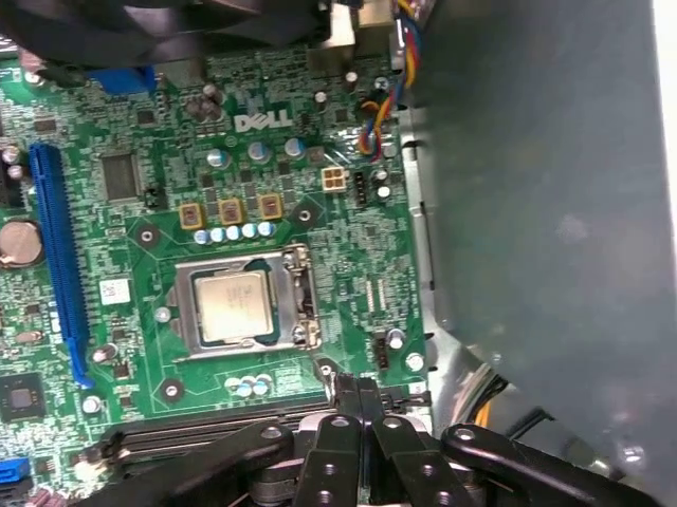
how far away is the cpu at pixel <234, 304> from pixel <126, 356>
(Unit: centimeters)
6.0 centimeters
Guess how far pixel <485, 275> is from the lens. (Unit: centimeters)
13.8 centimeters
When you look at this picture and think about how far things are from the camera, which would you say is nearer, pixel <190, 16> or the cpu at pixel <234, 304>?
Pixel <190, 16>
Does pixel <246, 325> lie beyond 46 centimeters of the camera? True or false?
False
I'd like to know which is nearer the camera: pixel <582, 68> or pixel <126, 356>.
Pixel <582, 68>
